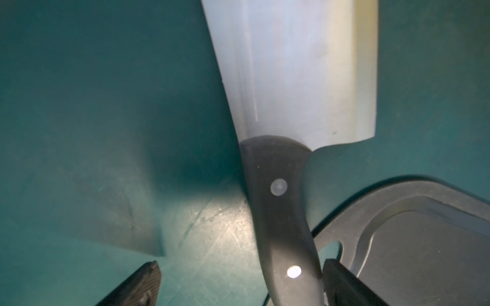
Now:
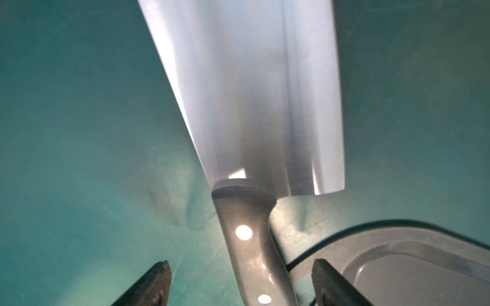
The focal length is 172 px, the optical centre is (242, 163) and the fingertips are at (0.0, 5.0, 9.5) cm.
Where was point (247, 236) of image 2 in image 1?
[281, 191]
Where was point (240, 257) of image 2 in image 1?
[271, 218]
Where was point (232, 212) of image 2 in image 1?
[268, 161]
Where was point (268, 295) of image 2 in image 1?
[299, 266]
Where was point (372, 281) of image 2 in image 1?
[383, 245]
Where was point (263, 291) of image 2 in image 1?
[293, 262]
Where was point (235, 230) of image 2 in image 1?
[269, 184]
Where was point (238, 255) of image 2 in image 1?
[269, 216]
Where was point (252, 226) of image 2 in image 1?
[288, 178]
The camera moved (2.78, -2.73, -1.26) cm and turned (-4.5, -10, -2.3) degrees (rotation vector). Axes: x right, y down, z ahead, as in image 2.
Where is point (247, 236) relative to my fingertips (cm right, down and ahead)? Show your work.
Match in image 1: (281, 191)
Lens distortion: small
Corrected for the turn = (281, 191) rotated by (4.5, 10, 2.3) degrees = (313, 181)
Parallax in x = 313 − 247 = 66 px
Pixels from centre = 313 − 242 = 71 px
Depth = (focal length × move right − pixels from centre × move ahead) / parallax = (172 × 2.78 − 71 × (-1.26)) / 66 = (478.16 − (-89.46)) / 66 = 567.62 / 66 = 8.6 cm
Right of the camera ≈ 0.3 cm
Down from the camera ≈ 3.4 cm
From the fingertips = (right, down, depth) − fingertips = (0.3, 3.4, 8.6) − (0.0, 5.0, 9.5) = (0.3, -1.6, -0.9) cm
Would closing now pinch that exact spot? no
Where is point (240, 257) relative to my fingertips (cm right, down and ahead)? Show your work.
Match in image 1: (271, 218)
Lens distortion: small
Corrected for the turn = (271, 218) rotated by (4.5, 10, 2.3) degrees = (300, 207)
Parallax in x = 300 − 240 = 60 px
Pixels from centre = 300 − 242 = 58 px
Depth = (focal length × move right − pixels from centre × move ahead) / parallax = (172 × 2.78 − 58 × (-1.26)) / 60 = (478.16 − (-73.08)) / 60 = 551.24 / 60 = 9.2 cm
Right of the camera ≈ -0.1 cm
Down from the camera ≈ 4.7 cm
From the fingertips = (right, down, depth) − fingertips = (-0.1, 4.7, 9.2) − (0.0, 5.0, 9.5) = (-0.1, -0.3, -0.3) cm
Would closing now pinch that exact spot? yes
